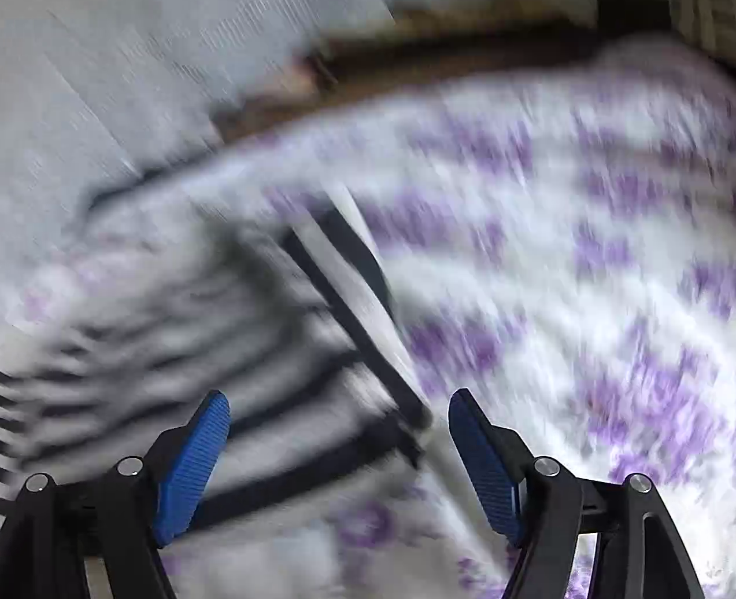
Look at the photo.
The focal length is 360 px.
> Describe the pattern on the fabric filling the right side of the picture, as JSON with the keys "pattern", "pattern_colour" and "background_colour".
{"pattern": "floral", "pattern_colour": "purple", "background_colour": "white"}
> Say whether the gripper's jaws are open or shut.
The gripper's jaws are open.
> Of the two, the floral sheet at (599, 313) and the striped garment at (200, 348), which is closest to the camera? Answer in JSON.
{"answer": "floral sheet"}
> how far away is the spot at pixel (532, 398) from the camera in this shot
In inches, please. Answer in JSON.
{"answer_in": 4.5}
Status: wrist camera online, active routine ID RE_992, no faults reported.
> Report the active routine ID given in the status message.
The active routine ID is RE_992.
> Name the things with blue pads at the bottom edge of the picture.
They are the two black fingers of a gripper.
